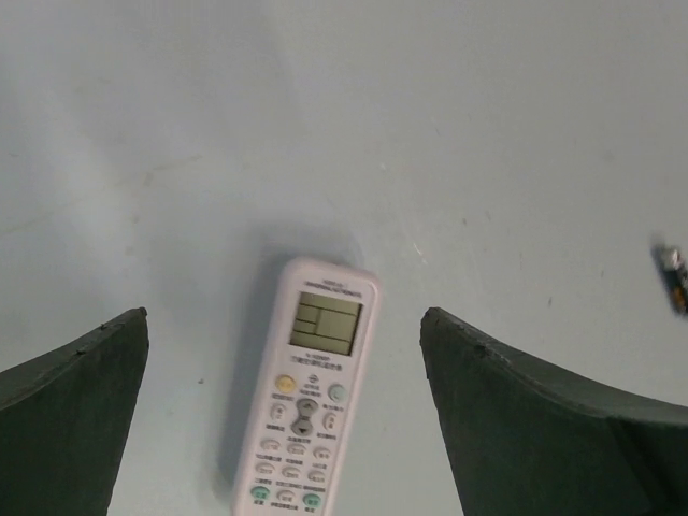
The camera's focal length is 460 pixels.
**Would moving the gripper 8.5 cm in its pointing direction leave it still before the white remote control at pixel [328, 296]?
Options: No | Yes**
No

**Determine how far the end effector tips are from the tiny dark cylindrical battery.
Options: 25 cm | 12 cm**
25 cm

**Left/right offset of the white remote control with respect to the end effector?
Options: 2 cm left | 2 cm right**
2 cm right

